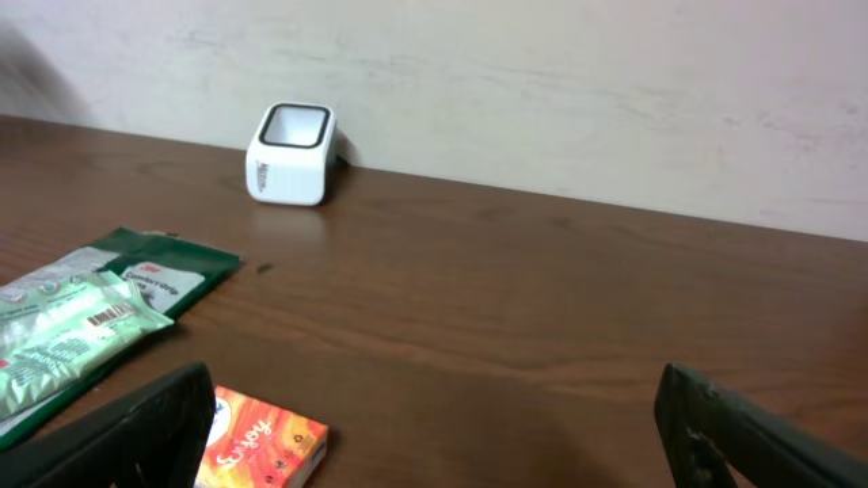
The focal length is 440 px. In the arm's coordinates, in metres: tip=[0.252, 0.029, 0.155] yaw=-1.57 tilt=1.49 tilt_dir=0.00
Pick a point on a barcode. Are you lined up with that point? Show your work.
Barcode: at (118, 311)
Where the gripper would land if lowered vertically: below the image
Offset right in the image ~ -0.203 m
Offset up in the image ~ 0.165 m
Image right, in the arm's axes = (cos(yaw), sin(yaw)) = (cos(-1.57), sin(-1.57)) = (0.001, -1.000)
Image up, in the arm's axes = (-sin(yaw), cos(yaw)) = (1.000, 0.001)
Move = offset right * image right + offset up * image up = -0.203 * (0.001, -1.000) + 0.165 * (1.000, 0.001) = (0.165, 0.203) m
Target = tip + move = (0.252, 0.029) + (0.165, 0.203) = (0.417, 0.232) m
Length of the move = sqrt(0.165**2 + 0.203**2) = 0.262 m
Lined up (within 0.02 m)? 0.262 >= 0.02, so no
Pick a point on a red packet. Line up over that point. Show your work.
Red packet: at (266, 442)
Where the gripper would land if lowered vertically: below the image
Offset right in the image ~ -0.075 m
Offset up in the image ~ 0.077 m
Image right, in the arm's axes = (cos(yaw), sin(yaw)) = (cos(-1.57), sin(-1.57)) = (0.001, -1.000)
Image up, in the arm's axes = (-sin(yaw), cos(yaw)) = (1.000, 0.001)
Move = offset right * image right + offset up * image up = -0.075 * (0.001, -1.000) + 0.077 * (1.000, 0.001) = (0.077, 0.075) m
Target = tip + move = (0.252, 0.029) + (0.077, 0.075) = (0.329, 0.104) m
Length of the move = sqrt(0.077**2 + 0.075**2) = 0.107 m
Lined up before moving (within 0.02 m)? 0.107 >= 0.02, so no
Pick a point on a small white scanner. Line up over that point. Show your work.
Small white scanner: at (290, 151)
Where the gripper would land if lowered vertically: below the image
Offset right in the image ~ -0.151 m
Offset up in the image ~ 0.402 m
Image right, in the arm's axes = (cos(yaw), sin(yaw)) = (cos(-1.57), sin(-1.57)) = (0.001, -1.000)
Image up, in the arm's axes = (-sin(yaw), cos(yaw)) = (1.000, 0.001)
Move = offset right * image right + offset up * image up = -0.151 * (0.001, -1.000) + 0.402 * (1.000, 0.001) = (0.402, 0.151) m
Target = tip + move = (0.252, 0.029) + (0.402, 0.151) = (0.654, 0.180) m
Length of the move = sqrt(0.402**2 + 0.151**2) = 0.429 m
Lined up before moving (within 0.02 m)? 0.429 >= 0.02, so no
